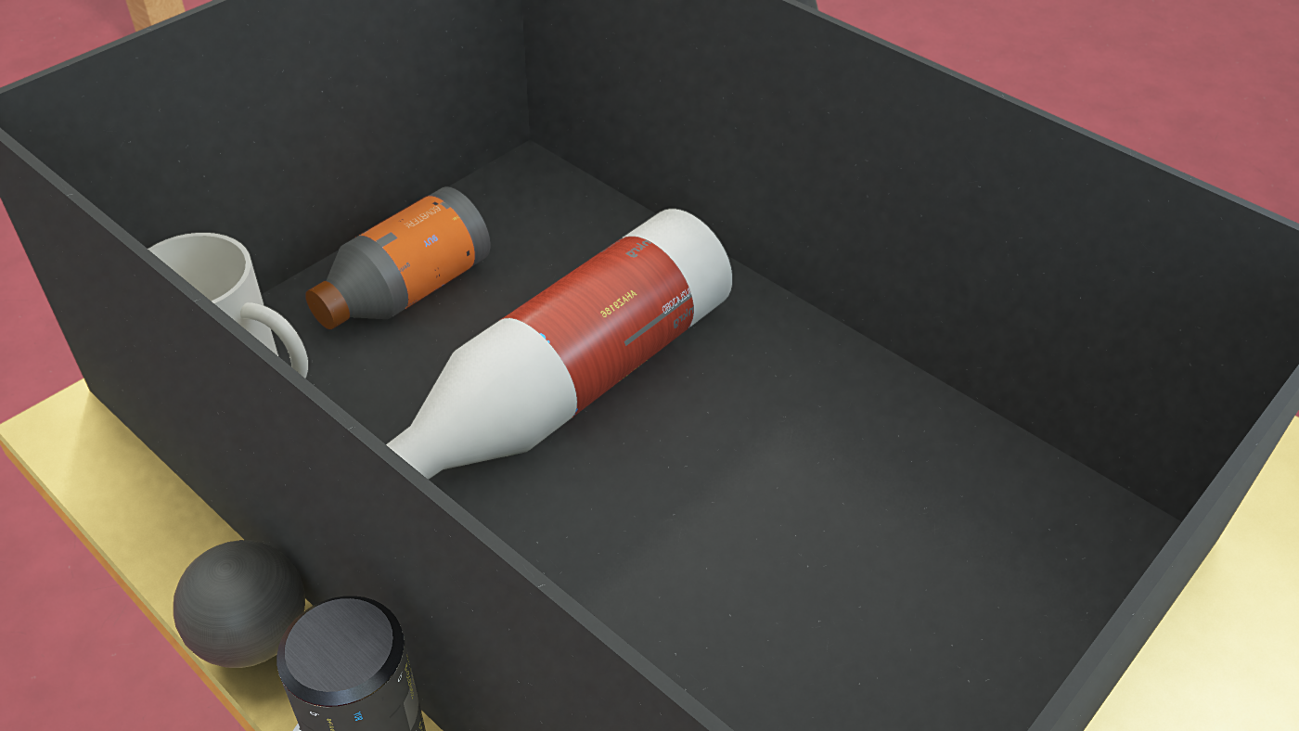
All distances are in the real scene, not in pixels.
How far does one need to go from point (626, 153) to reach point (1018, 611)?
0.442 metres

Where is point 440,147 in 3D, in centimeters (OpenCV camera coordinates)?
(-16.0, -16.7, 90.8)

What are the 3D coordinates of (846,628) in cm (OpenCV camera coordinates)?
(11.0, 14.7, 66.5)

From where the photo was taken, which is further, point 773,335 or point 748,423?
point 773,335

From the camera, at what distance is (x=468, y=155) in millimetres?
936

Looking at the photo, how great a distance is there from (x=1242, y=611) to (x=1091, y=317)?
18.9cm

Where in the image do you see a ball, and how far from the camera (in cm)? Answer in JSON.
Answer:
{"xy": [237, 603], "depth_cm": 60.1}

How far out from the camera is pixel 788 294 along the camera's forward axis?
2.815 ft

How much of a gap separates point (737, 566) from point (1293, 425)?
0.394m

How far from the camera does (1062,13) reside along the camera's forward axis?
7.909ft

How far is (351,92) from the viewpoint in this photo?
2.670ft

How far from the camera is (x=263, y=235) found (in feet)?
2.688

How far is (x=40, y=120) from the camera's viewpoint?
656 millimetres

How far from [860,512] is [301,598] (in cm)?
32.8

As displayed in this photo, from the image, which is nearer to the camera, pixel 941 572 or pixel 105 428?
pixel 941 572

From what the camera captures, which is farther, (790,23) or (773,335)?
(773,335)

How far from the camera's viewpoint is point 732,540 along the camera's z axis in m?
0.705

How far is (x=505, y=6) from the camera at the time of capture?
884mm
